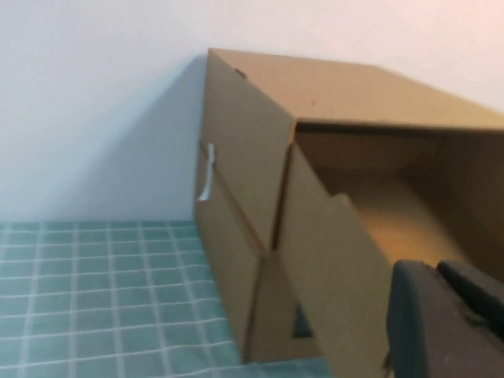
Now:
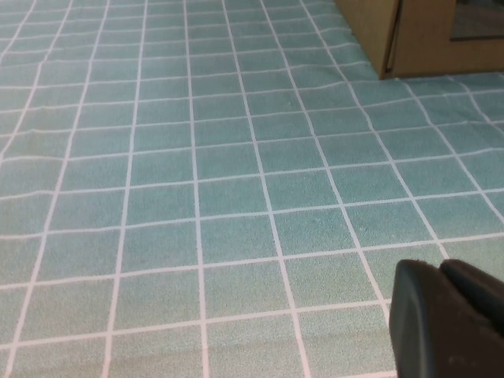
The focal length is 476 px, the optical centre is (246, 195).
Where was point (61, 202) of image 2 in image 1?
out of view
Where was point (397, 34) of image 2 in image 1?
[252, 334]
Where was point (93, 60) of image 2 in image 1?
out of view
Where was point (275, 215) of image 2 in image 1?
out of view
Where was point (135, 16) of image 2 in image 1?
[22, 276]
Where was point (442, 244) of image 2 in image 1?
out of view
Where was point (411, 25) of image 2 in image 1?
[262, 328]
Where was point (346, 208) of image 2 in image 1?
out of view
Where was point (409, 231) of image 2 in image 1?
out of view
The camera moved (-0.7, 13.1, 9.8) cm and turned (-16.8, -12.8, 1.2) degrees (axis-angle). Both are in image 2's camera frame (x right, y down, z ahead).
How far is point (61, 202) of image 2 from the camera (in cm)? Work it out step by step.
Same point in image 1: out of view, so can't triangulate
Depth by eye ≈ 32.1 cm
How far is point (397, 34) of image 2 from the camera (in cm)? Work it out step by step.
Same point in image 1: (252, 334)
Lens distortion: small
With the camera's turn undone = (252, 334) rotated by (16.8, 12.8, -1.2) degrees = (360, 191)
Shift in y = 191 − 34 = 157 px
Pixels from centre = 191 − 195 = -4 px
Depth = (focal length × move down − pixels from centre × move ahead) ÷ shift = (476 × 13.1 − (-4) × 9.8) ÷ 157 = (6235.6 − (-39.2)) ÷ 157 = 6274.8 ÷ 157 = 40.0 cm
